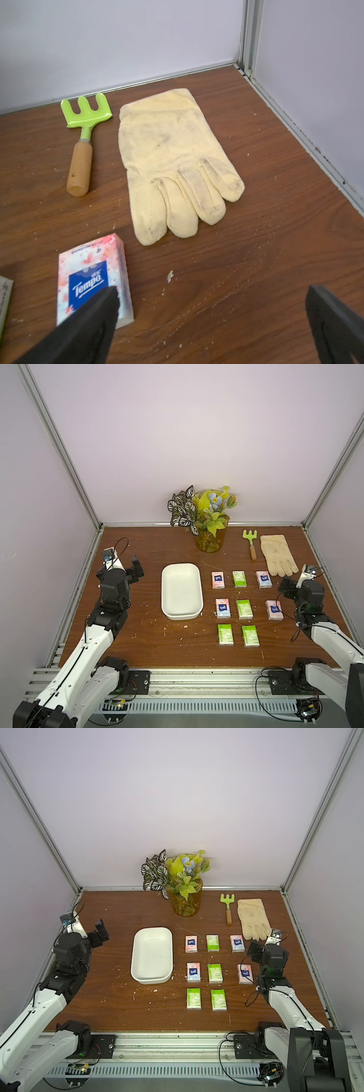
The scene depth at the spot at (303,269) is twenty centimetres.
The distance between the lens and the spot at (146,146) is thirty-two centimetres.
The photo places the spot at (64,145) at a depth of thirty-six centimetres.
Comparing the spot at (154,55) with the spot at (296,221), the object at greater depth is the spot at (154,55).
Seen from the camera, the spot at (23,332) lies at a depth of twenty centimetres.
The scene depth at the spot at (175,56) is forty-four centimetres.
